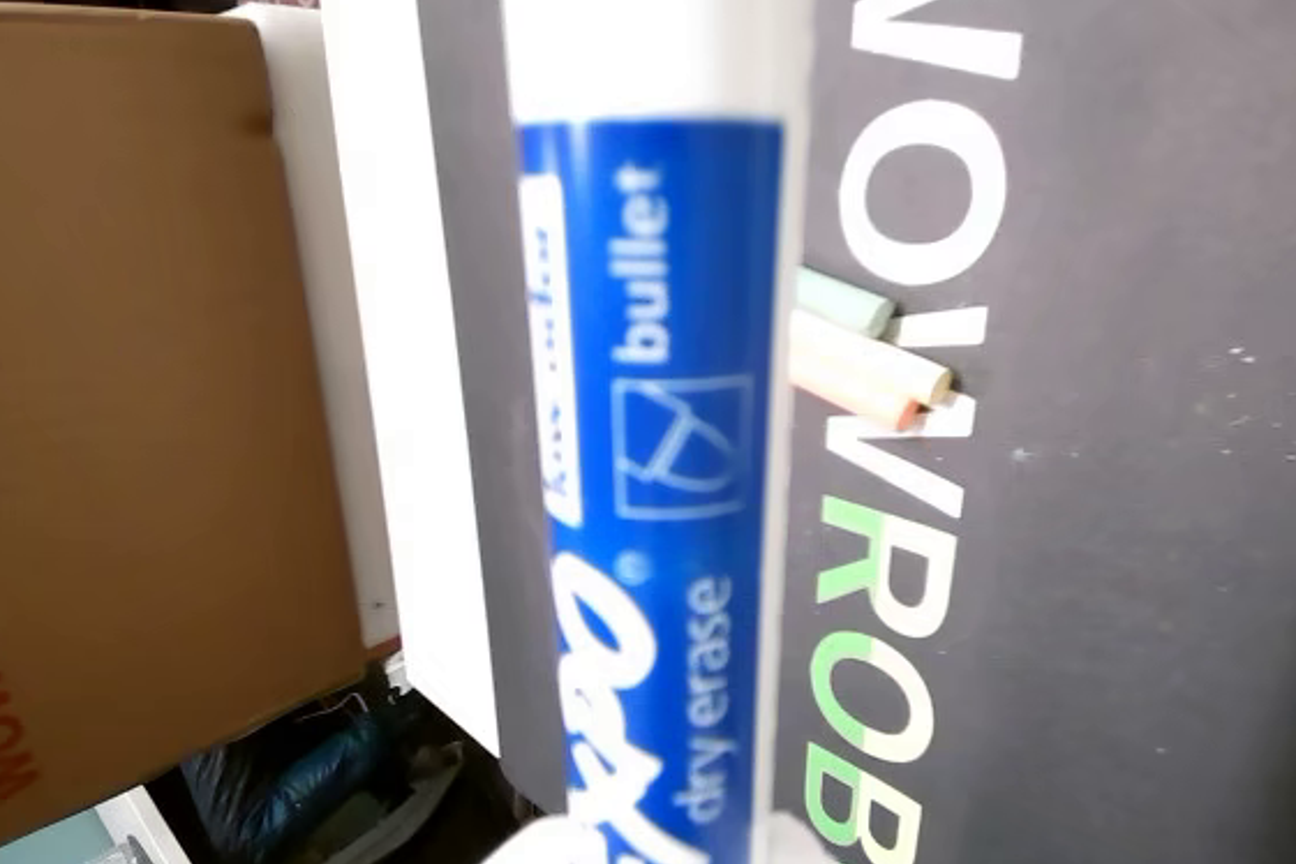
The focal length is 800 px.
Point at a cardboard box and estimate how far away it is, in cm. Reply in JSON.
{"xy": [162, 599], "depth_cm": 45.6}
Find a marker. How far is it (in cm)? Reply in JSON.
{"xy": [671, 384], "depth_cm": 6.0}
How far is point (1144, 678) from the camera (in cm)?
17.5
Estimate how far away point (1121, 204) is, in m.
0.15
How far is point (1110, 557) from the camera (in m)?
0.17
